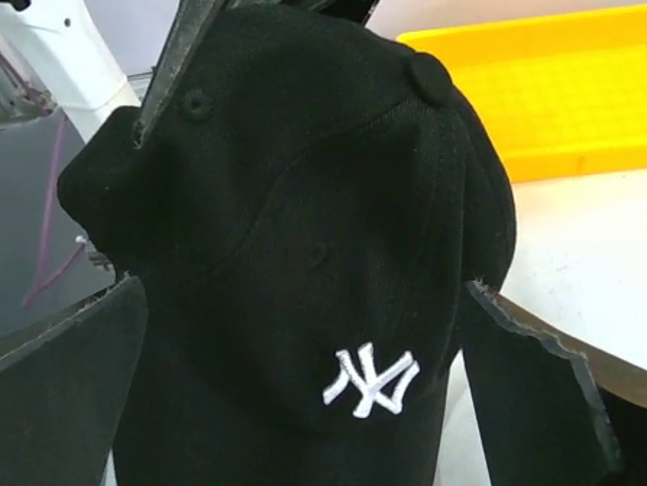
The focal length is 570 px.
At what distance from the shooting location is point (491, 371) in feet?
0.402

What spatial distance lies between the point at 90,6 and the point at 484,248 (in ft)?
2.530

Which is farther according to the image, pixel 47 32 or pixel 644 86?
pixel 644 86

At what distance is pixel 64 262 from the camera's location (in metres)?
0.690

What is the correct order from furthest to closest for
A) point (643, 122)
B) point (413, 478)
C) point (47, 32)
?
point (643, 122) > point (47, 32) > point (413, 478)

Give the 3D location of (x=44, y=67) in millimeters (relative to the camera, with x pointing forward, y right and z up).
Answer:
(457, -228, 144)

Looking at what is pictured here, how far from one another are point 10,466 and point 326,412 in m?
0.123

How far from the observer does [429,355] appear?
202 mm

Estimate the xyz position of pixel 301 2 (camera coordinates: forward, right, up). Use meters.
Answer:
(0.171, -0.007, 0.074)

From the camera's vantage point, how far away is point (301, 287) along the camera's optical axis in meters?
0.174

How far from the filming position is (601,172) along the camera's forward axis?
0.675 metres

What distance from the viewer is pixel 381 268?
17.9 cm

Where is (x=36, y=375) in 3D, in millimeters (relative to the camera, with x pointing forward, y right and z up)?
(94, -48, -22)

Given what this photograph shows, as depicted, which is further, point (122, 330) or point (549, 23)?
point (549, 23)

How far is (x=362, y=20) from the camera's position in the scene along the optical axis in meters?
0.197

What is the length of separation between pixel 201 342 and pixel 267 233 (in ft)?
0.150

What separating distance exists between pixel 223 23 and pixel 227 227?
0.180ft

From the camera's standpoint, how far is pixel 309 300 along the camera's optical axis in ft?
0.576

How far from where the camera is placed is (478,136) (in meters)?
0.176

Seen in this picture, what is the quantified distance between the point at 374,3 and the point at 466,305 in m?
0.110

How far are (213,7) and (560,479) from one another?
133mm

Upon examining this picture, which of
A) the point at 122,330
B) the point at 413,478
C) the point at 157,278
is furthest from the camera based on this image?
the point at 413,478

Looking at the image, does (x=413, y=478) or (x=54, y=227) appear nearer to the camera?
(x=413, y=478)
